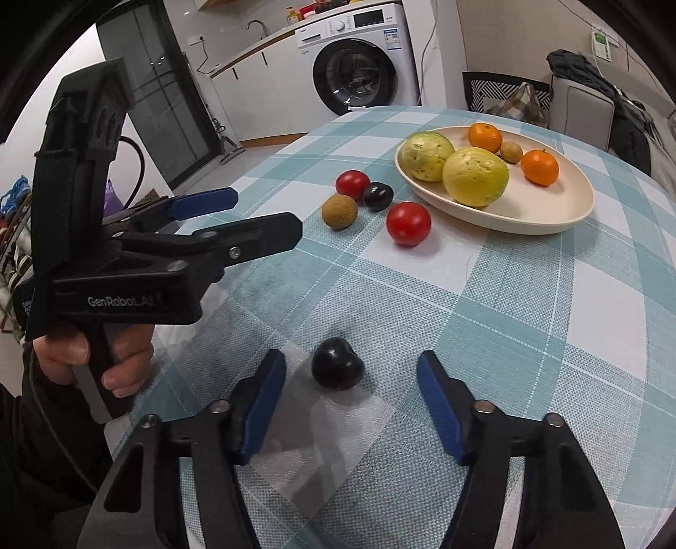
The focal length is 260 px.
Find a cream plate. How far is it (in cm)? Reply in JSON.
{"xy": [529, 208], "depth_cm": 17.3}
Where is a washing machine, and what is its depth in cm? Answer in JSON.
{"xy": [343, 75], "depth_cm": 105.1}
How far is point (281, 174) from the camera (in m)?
0.31
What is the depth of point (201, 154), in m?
1.79
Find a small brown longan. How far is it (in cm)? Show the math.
Pixel: (339, 210)
Edge pixels: (328, 225), (350, 197)
Span in pixels = sqrt((350 - 328)^2 + (225 - 197)^2) = 36 px
Physical span ≈ 2.8 cm
Distance = focal length * physical span / span in pixels = 260 * 2.8 / 36 = 20.2 cm
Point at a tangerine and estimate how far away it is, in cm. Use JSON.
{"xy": [484, 136], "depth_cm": 21.5}
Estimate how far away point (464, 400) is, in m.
0.08
